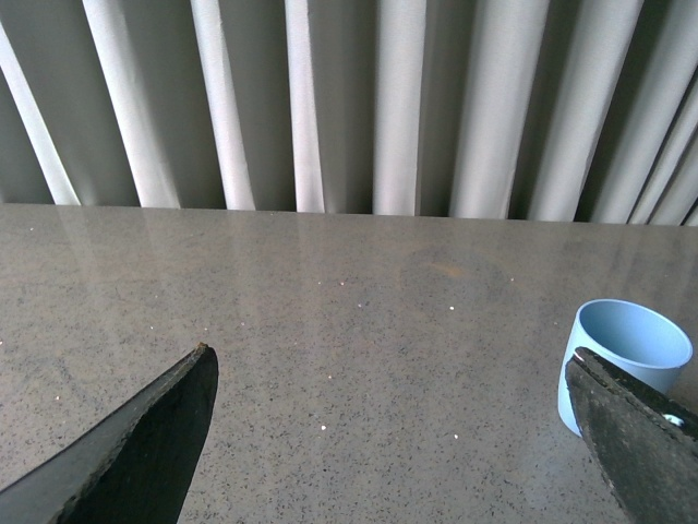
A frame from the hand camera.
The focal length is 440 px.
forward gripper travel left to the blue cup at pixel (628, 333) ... 8.2 inches
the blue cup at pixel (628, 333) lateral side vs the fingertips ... Right
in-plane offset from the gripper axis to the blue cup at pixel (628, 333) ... 8.9 inches to the right, 6.2 inches down
